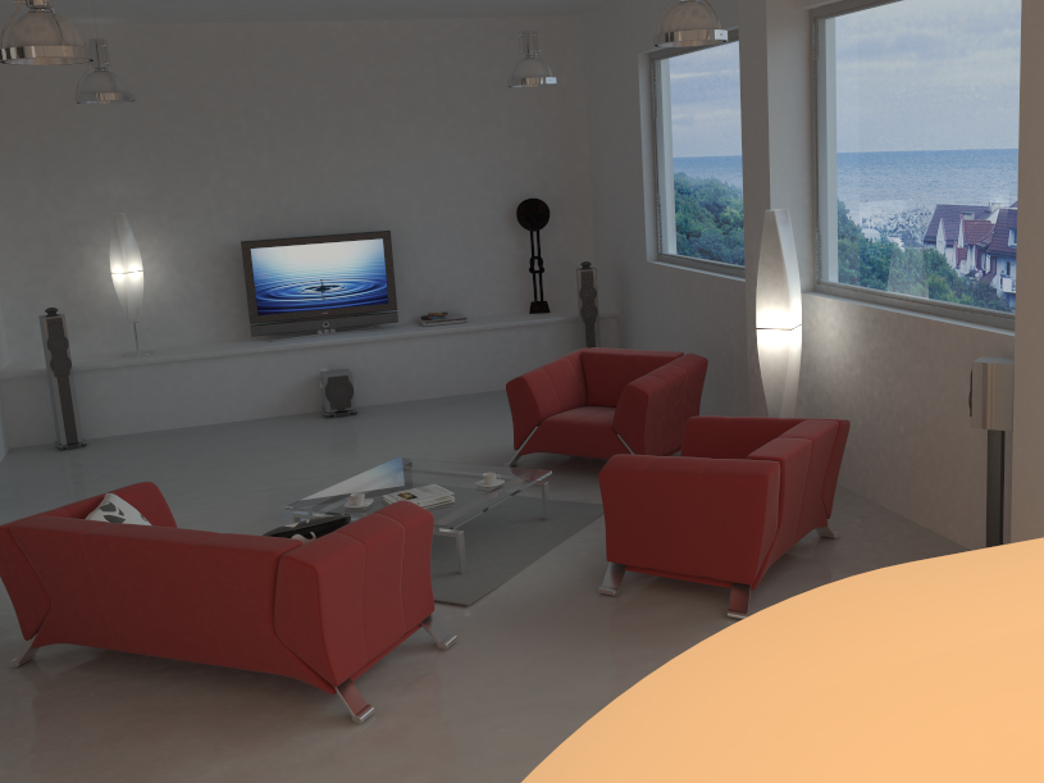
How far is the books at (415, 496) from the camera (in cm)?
649.7
